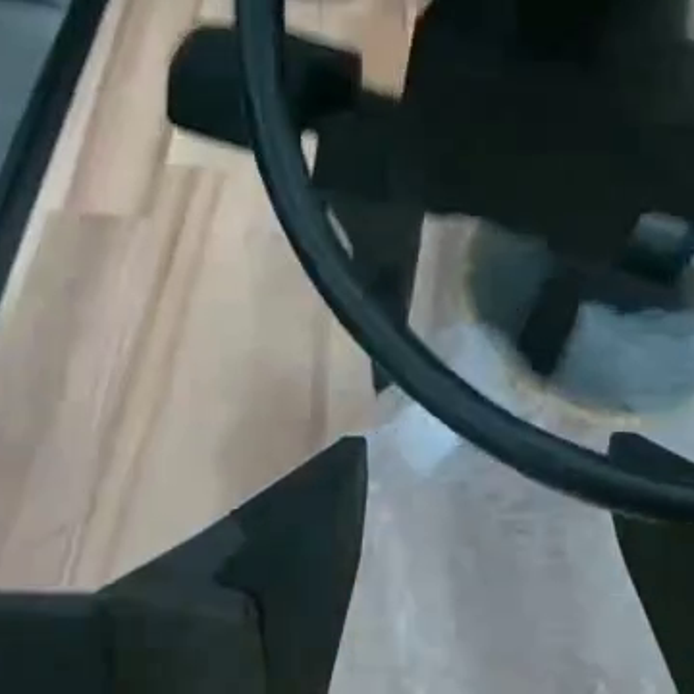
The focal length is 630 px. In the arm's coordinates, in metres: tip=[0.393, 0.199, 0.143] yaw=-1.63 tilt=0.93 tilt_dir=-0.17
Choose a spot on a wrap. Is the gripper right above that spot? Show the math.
Wrap: pixel (480, 560)
Going straight down, the gripper lands at: (396, 610)
Gap right in the image ≈ 0.034 m
Gap up in the image ≈ 0.021 m
Image right, in the arm's axes = (cos(yaw), sin(yaw)) = (cos(-1.63), sin(-1.63)) = (-0.059, -0.998)
Image up, in the arm's axes = (-sin(yaw), cos(yaw)) = (0.998, -0.059)
Move = gap right × image right + gap up × image up = 0.034 × (-0.059, -0.998) + 0.021 × (0.998, -0.059) = (0.019, -0.035) m
New position = tip + move = (0.393, 0.199) + (0.019, -0.035) = (0.412, 0.164) m
Distance to move = √(0.019² + (-0.035)²) = 0.040 m
Lined up (within 0.02 m)? 0.040 ≥ 0.02, so no
